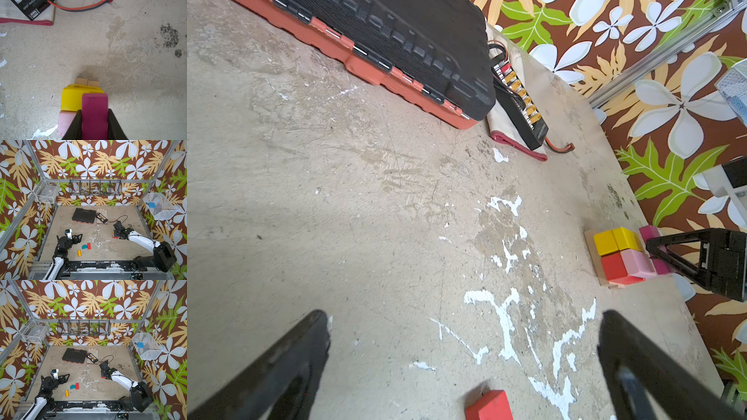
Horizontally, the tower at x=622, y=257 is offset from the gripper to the right.
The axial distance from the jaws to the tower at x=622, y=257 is 8.7 inches.
